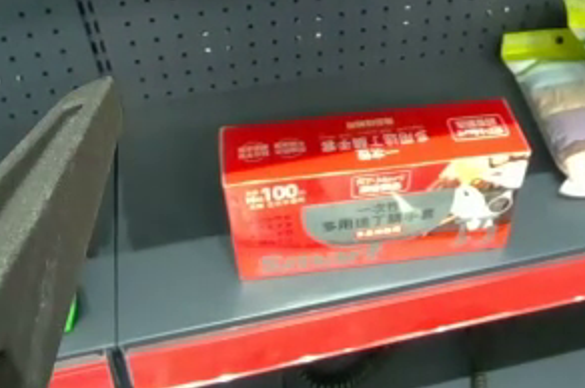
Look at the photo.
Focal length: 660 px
* **length (the red box seen at column 359, row 189):** 23.4 centimeters
* **the red box seen at column 359, row 189 distance from lens:** 50.8 centimeters
* **breadth of the red box seen at column 359, row 189:** 13.0 centimeters
